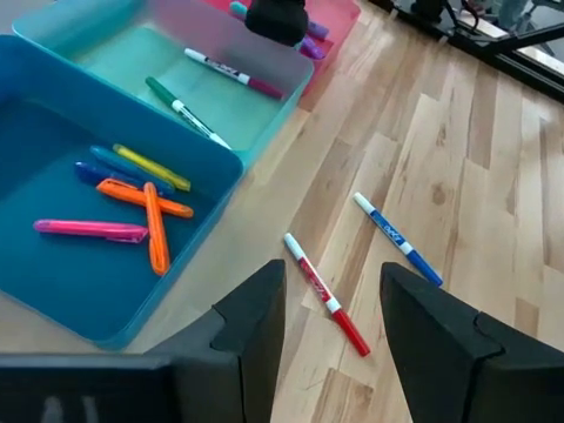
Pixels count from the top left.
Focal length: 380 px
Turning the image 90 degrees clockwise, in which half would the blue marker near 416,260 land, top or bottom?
bottom
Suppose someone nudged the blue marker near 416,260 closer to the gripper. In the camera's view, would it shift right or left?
left
